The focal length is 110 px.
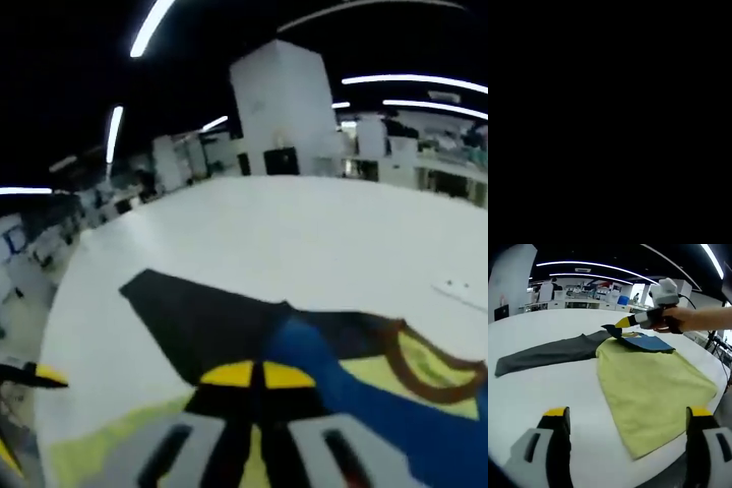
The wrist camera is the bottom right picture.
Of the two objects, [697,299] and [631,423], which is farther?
[697,299]

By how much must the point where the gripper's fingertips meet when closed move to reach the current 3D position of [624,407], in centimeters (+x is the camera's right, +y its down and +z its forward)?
(0.7, 2.3, 4.6)

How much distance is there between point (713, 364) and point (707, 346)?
0.57m

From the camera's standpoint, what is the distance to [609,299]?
2262 mm

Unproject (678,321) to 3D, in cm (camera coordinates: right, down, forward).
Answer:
(16.8, -11.4, 21.0)

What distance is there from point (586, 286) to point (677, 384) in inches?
275.07

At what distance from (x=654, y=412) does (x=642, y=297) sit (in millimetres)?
7075

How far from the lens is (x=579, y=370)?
9.08 inches

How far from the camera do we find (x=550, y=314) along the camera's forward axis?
0.67m

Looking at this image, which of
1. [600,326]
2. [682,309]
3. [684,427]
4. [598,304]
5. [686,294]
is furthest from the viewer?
[686,294]

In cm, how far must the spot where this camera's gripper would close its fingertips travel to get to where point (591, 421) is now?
6.2

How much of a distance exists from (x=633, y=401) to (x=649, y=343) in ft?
0.97

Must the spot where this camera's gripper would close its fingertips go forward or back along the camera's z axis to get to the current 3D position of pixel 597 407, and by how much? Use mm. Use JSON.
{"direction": "forward", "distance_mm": 41}

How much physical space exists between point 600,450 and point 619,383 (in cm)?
13.3

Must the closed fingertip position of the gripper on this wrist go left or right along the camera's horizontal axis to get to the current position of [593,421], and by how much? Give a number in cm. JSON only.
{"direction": "left", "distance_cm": 4.4}

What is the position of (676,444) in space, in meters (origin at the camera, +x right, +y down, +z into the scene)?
(0.098, 0.128, 0.110)

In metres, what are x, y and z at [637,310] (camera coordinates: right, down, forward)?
(0.836, -1.789, 3.024)

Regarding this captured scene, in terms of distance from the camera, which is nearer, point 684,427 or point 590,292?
point 684,427

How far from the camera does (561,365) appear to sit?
235 mm

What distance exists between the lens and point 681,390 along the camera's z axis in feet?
0.69

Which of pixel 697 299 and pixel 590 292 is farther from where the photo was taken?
pixel 590 292

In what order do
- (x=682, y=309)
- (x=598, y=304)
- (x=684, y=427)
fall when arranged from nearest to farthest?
(x=684, y=427), (x=682, y=309), (x=598, y=304)

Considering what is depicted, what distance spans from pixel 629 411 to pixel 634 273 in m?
6.12

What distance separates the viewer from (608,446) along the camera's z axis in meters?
0.12

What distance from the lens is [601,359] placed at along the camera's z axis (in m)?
0.26

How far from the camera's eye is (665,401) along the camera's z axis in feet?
0.60

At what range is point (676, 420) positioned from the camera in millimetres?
148
